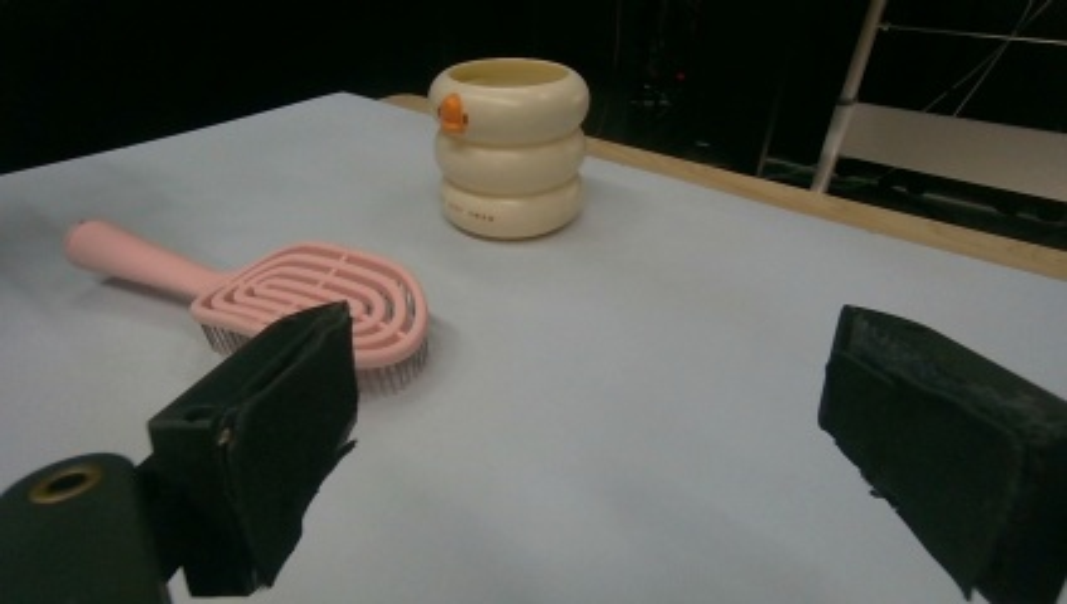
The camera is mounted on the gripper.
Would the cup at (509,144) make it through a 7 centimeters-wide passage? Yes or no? no
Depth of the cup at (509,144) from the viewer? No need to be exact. around 32 centimeters
